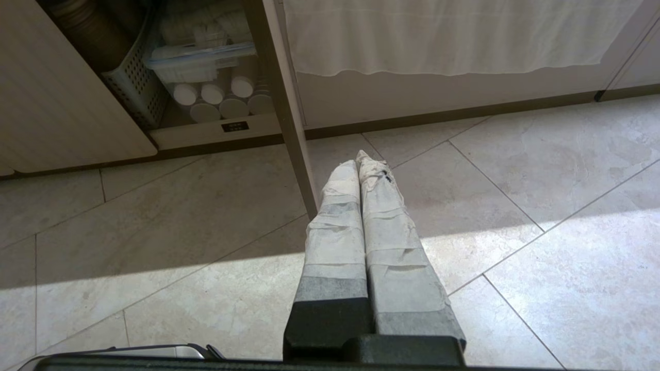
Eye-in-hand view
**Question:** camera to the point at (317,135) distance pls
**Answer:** That's 38.9 inches.

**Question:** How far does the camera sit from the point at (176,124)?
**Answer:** Looks like 36.7 inches.

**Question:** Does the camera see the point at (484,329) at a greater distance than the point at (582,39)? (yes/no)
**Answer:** No.

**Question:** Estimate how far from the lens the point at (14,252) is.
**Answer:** Around 34.1 inches.

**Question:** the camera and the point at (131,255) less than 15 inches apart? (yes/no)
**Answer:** No.

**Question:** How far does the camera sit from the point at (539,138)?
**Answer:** Around 36.6 inches.

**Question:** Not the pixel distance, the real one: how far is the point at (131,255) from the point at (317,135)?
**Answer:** It's about 23.1 inches.

